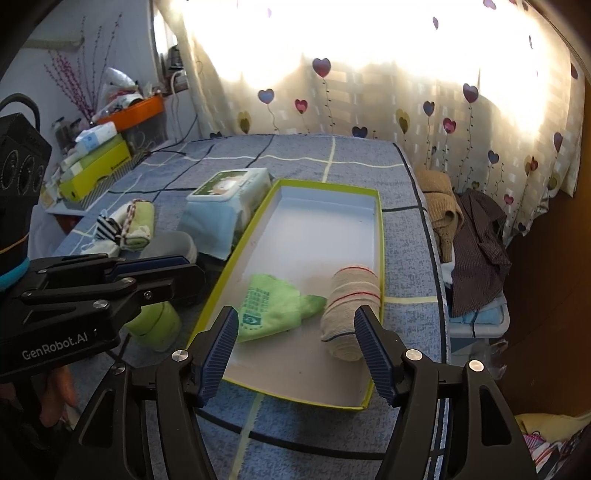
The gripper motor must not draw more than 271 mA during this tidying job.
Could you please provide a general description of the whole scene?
A robotic gripper with black fingers is positioned over a surface covered with a blue cloth patterned with lines. Various household items rest on and around this surface, including rolled fabrics and a shallow tray. A bright window behind it is covered by a patterned curtain.
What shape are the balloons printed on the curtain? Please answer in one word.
Heart
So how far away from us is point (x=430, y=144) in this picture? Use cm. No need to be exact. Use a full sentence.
The depth of point (x=430, y=144) is 54 centimetres.
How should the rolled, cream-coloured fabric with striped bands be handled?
It should be gripped gently around its middle so that it does not unroll.
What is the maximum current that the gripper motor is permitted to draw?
271 mA
